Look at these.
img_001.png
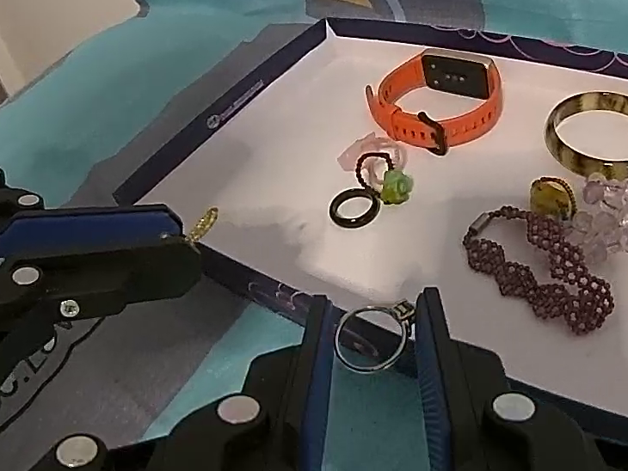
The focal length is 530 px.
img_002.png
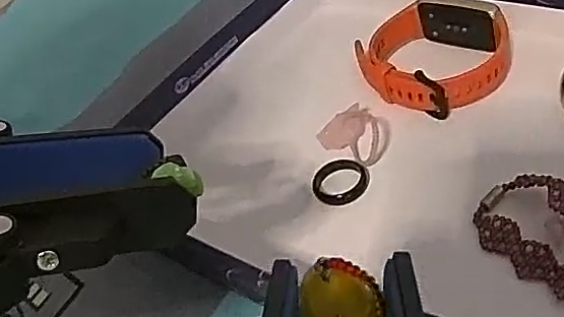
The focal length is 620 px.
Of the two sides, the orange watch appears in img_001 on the right.
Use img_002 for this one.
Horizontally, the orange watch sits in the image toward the right.
